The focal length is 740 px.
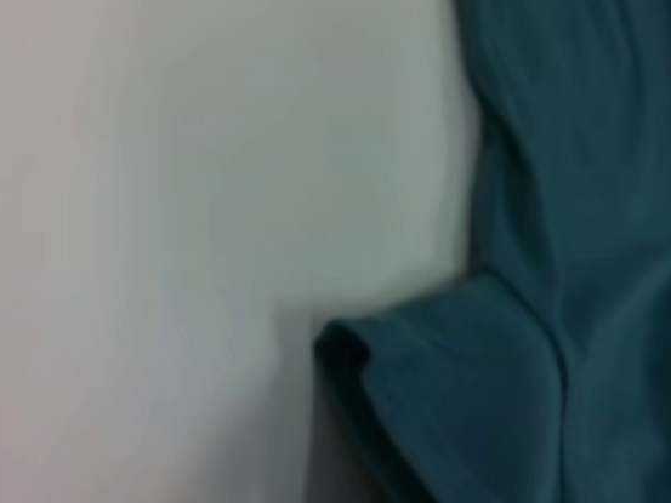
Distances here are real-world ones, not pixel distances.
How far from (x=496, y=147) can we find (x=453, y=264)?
0.219ft

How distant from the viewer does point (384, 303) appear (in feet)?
0.853

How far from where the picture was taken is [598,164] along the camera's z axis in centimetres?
37.6

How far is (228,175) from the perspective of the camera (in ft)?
0.746

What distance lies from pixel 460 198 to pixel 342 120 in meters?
0.066

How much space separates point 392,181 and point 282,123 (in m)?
0.050

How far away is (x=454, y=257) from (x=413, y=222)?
0.085 ft

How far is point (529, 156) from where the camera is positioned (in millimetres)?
331

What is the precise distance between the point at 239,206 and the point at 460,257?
0.105m

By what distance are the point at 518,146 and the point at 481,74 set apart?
0.036 m

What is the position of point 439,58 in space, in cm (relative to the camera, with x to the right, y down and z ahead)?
(4.4, -8.1, 31.3)

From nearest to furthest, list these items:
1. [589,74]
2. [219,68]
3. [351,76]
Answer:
[219,68] < [351,76] < [589,74]

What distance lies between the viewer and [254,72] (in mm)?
244

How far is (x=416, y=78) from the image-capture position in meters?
0.297

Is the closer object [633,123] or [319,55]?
[319,55]

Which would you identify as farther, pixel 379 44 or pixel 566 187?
pixel 566 187

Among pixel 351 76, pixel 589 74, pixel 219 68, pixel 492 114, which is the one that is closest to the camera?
pixel 219 68

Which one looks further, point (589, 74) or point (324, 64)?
point (589, 74)

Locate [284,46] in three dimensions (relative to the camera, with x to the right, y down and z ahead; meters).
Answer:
(-0.018, -0.071, 0.255)

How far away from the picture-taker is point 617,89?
1.348 ft

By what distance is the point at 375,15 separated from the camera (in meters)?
0.289

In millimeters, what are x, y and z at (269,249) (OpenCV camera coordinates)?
(-21, -1, 231)

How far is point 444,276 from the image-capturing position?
0.935ft
